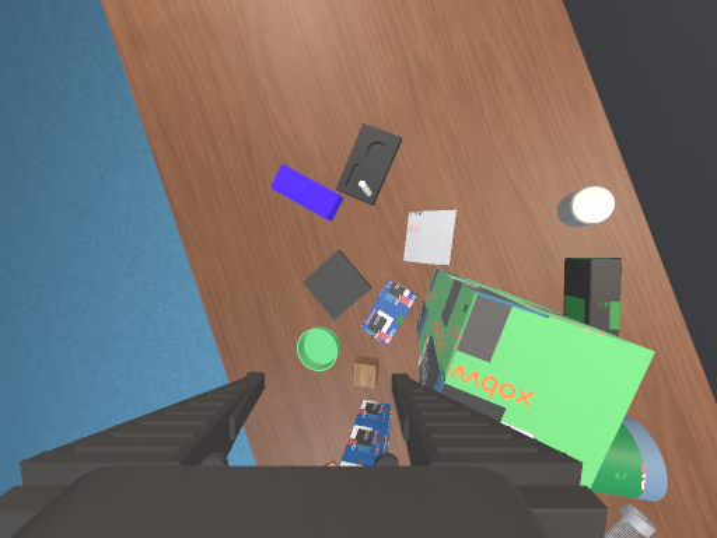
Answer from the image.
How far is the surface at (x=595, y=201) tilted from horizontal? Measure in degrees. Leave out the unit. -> 0
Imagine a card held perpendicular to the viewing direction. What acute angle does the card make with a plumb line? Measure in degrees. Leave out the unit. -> 78
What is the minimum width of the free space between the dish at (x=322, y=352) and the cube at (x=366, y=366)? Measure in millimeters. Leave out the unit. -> 23
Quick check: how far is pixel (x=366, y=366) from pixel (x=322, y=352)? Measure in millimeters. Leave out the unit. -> 67
